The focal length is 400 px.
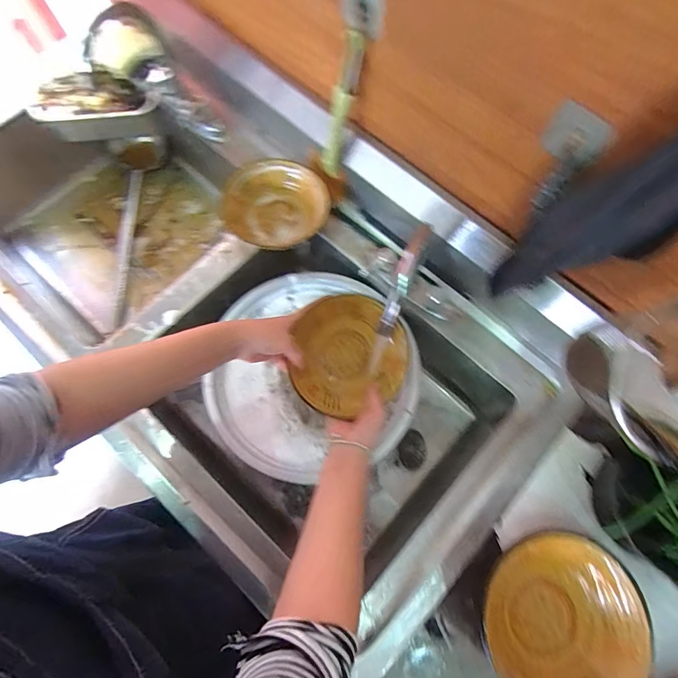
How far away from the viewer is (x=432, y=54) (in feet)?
1.517

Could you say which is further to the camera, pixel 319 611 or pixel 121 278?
pixel 121 278

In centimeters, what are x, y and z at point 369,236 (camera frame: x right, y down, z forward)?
(5.6, -18.1, 71.2)

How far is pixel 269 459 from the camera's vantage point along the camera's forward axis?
24.83 inches

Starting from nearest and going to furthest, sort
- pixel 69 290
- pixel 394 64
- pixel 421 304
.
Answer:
pixel 394 64
pixel 421 304
pixel 69 290

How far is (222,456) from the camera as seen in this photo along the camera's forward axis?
2.373 feet

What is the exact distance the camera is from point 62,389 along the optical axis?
14.99 inches

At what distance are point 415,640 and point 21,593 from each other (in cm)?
121.5

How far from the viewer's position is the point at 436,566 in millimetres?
525

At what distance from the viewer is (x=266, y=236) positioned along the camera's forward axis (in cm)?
68.7

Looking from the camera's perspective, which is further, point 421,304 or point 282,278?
point 282,278

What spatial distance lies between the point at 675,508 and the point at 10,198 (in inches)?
51.78

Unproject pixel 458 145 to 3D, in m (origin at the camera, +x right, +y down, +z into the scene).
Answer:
(0.157, -0.253, 0.526)

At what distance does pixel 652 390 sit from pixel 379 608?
0.424 meters

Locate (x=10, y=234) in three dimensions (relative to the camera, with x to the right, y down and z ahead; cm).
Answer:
(-70.1, -22.1, 87.6)

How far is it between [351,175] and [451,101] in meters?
0.203

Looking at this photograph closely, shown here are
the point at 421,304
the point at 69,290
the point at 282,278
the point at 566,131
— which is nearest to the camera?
the point at 566,131

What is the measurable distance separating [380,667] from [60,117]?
1.066m

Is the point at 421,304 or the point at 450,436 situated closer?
the point at 421,304

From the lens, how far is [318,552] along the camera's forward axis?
1.319ft

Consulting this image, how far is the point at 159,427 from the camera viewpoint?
23.52 inches

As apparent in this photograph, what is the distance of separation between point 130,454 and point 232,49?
0.716 m

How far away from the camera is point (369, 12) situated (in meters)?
0.474
